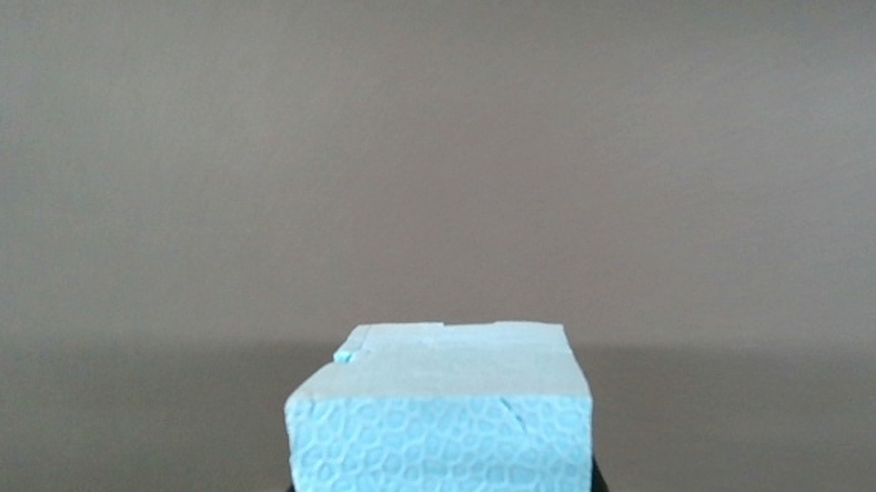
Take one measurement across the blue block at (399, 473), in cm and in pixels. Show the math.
Physical size ~ 5.6 cm
Edges: (292, 473), (590, 473)
Apparent size = 590 - 292 = 298 px
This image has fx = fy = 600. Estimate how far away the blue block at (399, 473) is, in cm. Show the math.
Depth = focal length * physical size / apparent size = 600 * 5.6 / 298 = 11.3 cm
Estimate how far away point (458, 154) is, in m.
0.290
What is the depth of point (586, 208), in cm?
29.2
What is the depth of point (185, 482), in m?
0.298
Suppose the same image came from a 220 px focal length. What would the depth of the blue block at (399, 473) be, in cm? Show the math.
Depth = focal length * physical size / apparent size = 220 * 5.6 / 298 = 4.1 cm
